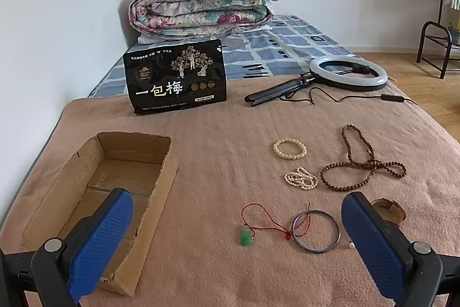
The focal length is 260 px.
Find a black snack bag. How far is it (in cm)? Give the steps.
Position in the image: (165, 77)
Edge pixels: (127, 82), (224, 69)
Apparent size = sqrt((224 - 127)^2 + (82 - 69)^2) = 98 px
Physical size ≈ 23.4 cm
Distance from the camera = focal length * physical size / apparent size = 260 * 23.4 / 98 = 62.1 cm
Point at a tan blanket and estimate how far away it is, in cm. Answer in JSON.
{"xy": [209, 294], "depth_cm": 25.1}
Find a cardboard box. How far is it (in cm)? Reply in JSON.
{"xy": [140, 164], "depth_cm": 44.2}
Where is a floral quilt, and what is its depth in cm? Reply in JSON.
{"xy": [214, 2], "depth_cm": 115.5}
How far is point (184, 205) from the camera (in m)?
0.370
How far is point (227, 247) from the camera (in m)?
0.307
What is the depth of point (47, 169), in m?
0.432
